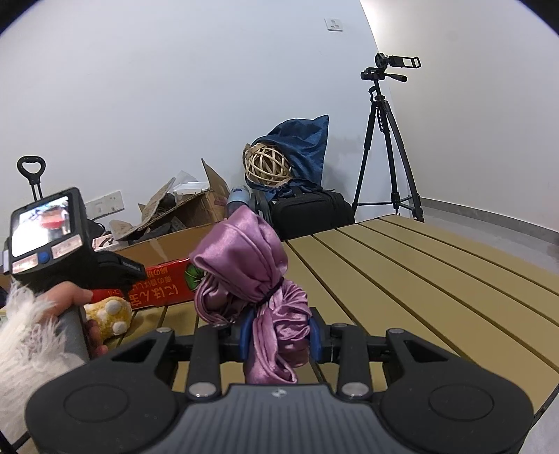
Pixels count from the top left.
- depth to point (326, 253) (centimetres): 46
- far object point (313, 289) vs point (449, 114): point (449, 114)
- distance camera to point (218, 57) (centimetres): 91
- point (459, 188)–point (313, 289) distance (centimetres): 217
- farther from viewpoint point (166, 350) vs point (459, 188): point (459, 188)
